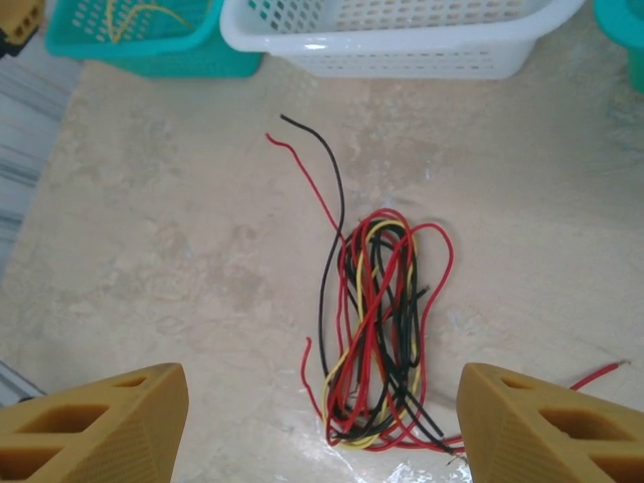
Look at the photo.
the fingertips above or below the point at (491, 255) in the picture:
below
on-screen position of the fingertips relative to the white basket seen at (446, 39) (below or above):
below
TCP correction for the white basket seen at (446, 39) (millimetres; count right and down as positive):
(74, -73)
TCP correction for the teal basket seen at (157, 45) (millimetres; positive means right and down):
(-152, -68)
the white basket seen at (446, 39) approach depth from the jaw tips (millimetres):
200
